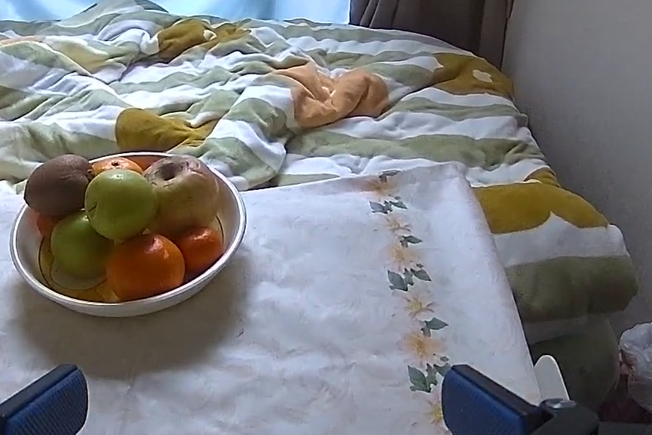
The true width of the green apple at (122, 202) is two inches.
